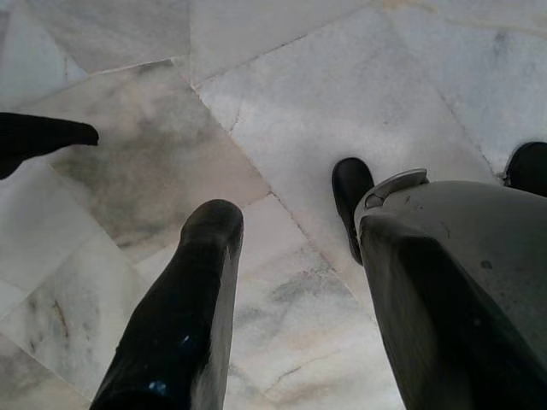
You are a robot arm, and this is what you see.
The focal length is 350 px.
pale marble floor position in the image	(343, 78)
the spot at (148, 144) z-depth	62.7 cm
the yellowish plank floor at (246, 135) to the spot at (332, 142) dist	not in frame
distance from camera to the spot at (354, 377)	66.8 cm
